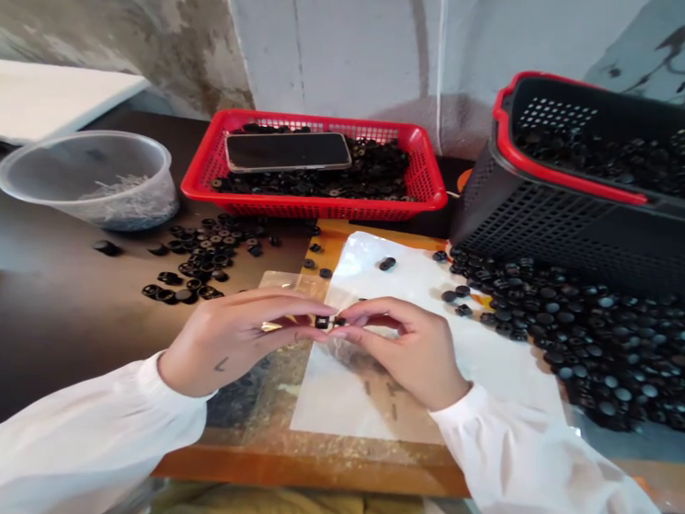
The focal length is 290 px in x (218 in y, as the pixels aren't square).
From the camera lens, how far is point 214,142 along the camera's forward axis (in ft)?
1.315

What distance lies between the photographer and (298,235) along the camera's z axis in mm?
394

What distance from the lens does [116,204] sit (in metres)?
0.370

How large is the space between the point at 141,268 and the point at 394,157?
15.71 inches

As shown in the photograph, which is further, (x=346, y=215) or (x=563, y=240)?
(x=346, y=215)

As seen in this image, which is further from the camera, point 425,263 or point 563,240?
point 425,263

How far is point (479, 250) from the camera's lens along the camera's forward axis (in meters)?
0.361

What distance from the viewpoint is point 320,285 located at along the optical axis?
343 millimetres

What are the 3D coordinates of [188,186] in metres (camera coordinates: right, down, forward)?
(-0.166, -0.102, 0.342)

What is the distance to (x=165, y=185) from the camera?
0.387m

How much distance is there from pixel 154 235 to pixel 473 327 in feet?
1.353

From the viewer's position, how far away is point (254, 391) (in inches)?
10.70

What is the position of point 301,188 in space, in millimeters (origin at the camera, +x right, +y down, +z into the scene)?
(-51, -117, 391)

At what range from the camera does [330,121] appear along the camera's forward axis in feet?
1.494

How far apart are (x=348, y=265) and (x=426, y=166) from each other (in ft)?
0.723

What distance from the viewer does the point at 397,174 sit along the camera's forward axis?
18.18 inches

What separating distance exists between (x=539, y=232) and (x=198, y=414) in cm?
37.3

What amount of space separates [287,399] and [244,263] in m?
0.207

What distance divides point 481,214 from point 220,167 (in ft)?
1.113

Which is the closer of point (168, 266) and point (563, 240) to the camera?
point (563, 240)

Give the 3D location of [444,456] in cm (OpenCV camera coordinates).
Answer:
(9.1, 23.7, 23.8)
